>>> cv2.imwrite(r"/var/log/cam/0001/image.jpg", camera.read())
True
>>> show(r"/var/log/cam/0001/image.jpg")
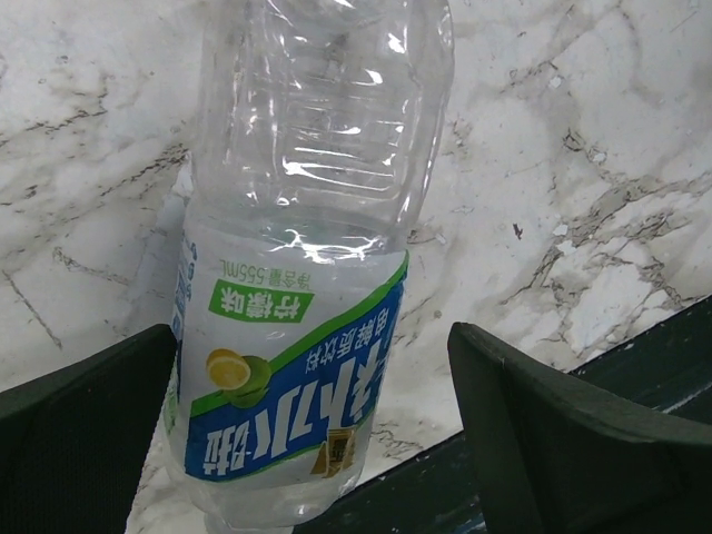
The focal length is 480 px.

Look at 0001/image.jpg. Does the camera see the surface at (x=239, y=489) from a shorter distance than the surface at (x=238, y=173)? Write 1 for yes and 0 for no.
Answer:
1
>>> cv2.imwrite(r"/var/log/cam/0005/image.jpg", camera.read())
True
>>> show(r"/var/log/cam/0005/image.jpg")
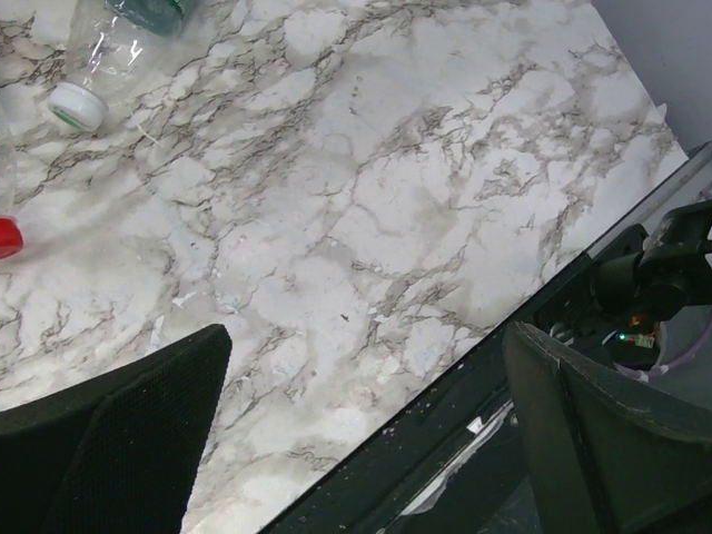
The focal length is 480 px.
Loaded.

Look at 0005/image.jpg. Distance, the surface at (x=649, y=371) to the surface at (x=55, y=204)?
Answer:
58.1 cm
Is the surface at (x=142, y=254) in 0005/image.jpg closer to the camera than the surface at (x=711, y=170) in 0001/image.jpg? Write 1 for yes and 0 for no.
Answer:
0
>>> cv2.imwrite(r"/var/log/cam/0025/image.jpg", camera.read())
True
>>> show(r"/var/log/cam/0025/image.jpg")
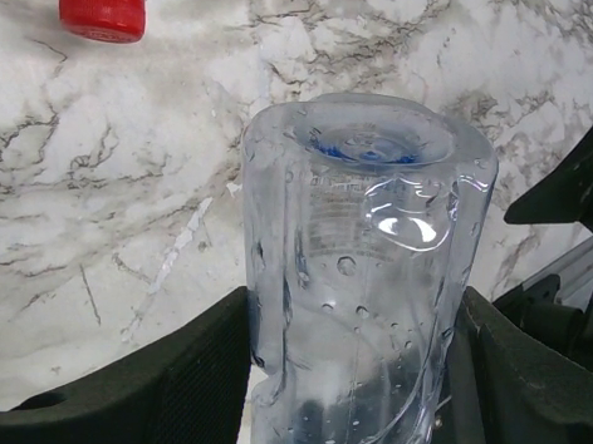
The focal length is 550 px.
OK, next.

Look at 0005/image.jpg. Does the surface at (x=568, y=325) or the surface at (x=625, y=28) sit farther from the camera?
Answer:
the surface at (x=625, y=28)
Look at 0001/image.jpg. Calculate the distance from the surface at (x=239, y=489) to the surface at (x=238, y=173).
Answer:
10.1 cm
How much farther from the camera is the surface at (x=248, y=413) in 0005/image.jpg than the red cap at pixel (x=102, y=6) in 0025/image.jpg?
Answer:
14.5 cm
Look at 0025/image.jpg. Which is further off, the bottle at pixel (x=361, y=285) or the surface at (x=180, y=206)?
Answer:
the surface at (x=180, y=206)
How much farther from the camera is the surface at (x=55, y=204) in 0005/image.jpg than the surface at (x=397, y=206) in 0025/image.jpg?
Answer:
25.2 cm
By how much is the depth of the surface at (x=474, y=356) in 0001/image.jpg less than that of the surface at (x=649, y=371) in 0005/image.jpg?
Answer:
37.8 cm
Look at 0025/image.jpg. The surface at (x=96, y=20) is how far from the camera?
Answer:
22.8 cm
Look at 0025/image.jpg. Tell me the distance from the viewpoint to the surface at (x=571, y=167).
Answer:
32.2 cm
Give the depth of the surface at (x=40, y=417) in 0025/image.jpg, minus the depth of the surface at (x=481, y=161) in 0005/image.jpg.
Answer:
-42.8 cm
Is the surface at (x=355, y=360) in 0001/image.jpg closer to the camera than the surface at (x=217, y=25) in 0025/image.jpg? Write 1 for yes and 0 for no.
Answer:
1
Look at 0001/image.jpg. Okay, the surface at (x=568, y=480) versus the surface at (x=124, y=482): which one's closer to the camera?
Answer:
the surface at (x=568, y=480)
